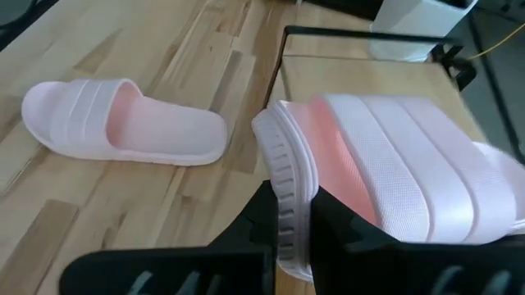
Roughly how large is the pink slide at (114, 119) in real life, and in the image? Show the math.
True size ≈ 24.3 cm
Opposite edges: (21, 113), (225, 127)
Size in the image = √((225 − 21)² + (127 − 113)²) = 204 px
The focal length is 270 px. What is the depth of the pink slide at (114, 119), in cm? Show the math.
Distance = focal length × true size / size in the image = 270 × 24.3 / 204 = 32.2 cm
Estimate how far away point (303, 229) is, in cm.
9.0
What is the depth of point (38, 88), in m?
0.331
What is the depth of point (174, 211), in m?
0.318
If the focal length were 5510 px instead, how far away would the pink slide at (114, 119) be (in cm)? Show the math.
Distance = focal length × true size / size in the image = 5510 × 24.3 / 204 = 656.3 cm
